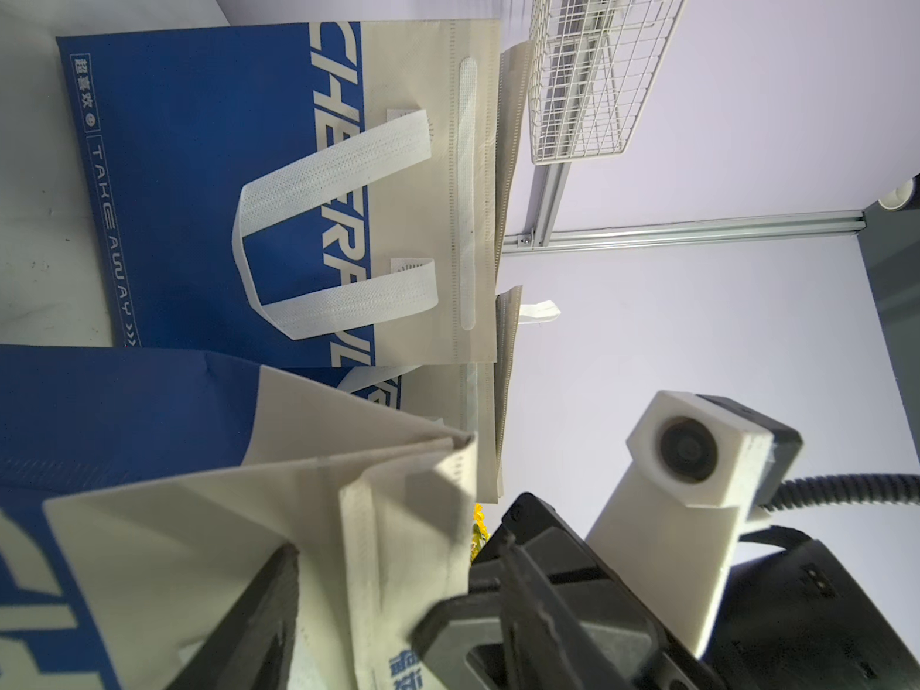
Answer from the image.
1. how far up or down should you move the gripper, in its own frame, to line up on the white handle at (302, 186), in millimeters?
62 millimeters up
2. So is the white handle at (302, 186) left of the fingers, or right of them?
left
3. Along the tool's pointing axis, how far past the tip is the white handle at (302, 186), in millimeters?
185 millimeters
